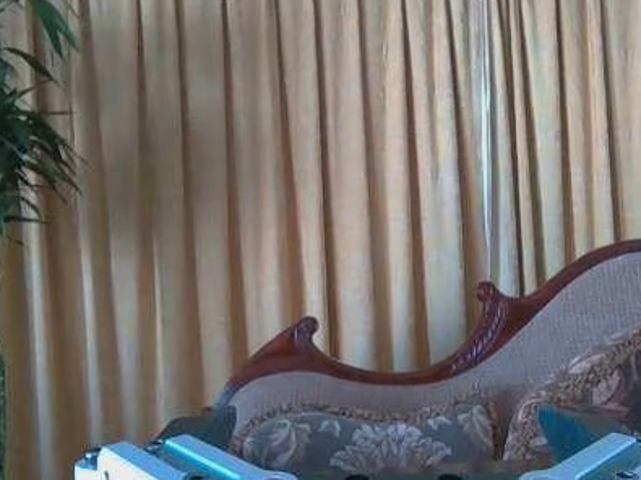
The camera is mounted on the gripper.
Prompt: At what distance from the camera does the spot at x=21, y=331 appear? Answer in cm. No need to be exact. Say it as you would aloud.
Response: Two hundred fifty-two centimetres.

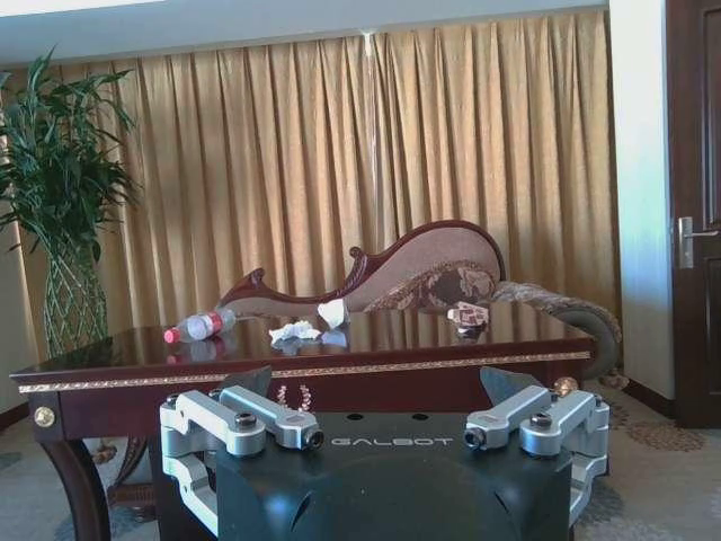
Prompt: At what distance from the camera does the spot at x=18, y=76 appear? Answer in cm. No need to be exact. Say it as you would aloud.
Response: Two hundred ninety-eight centimetres.

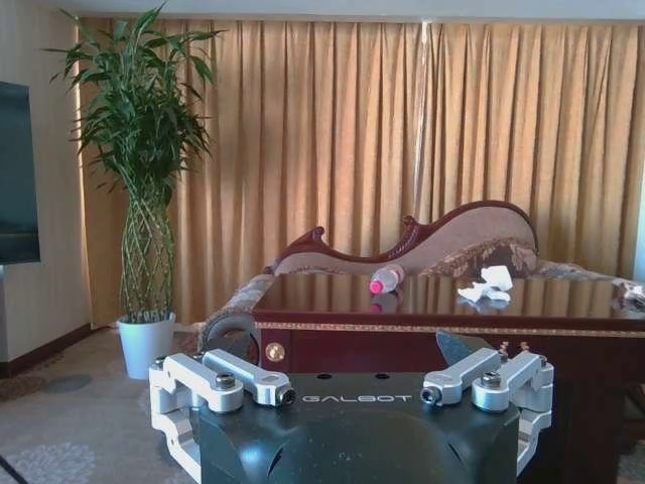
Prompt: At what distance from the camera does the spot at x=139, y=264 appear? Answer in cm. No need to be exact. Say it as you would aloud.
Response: Two hundred thirty-four centimetres.

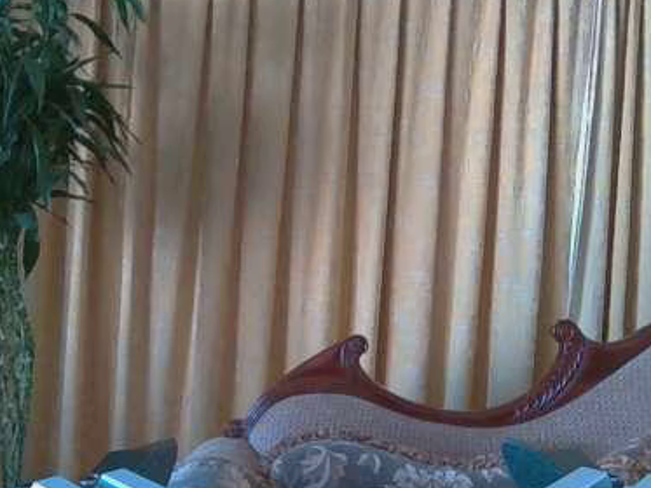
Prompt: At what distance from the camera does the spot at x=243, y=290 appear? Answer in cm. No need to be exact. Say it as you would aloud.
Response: Two hundred forty-eight centimetres.

